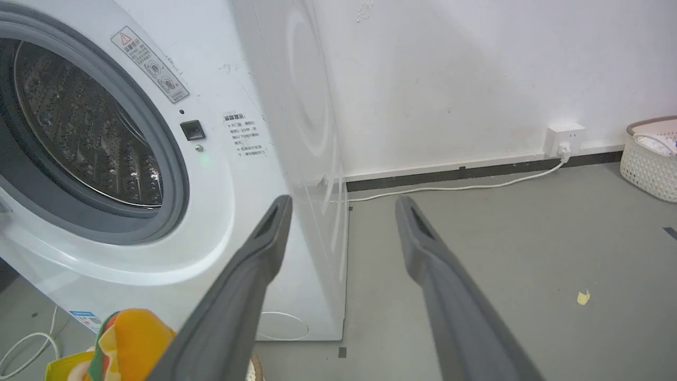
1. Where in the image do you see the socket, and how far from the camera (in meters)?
x=565, y=138, 0.762m
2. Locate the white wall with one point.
x=450, y=68
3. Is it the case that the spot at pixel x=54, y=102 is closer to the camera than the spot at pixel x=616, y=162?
Yes.
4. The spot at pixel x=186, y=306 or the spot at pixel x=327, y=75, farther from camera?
The spot at pixel x=327, y=75.
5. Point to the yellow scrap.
x=583, y=297
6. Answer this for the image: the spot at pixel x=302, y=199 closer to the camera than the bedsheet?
Not found.
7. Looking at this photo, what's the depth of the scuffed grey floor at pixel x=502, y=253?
0.633m.
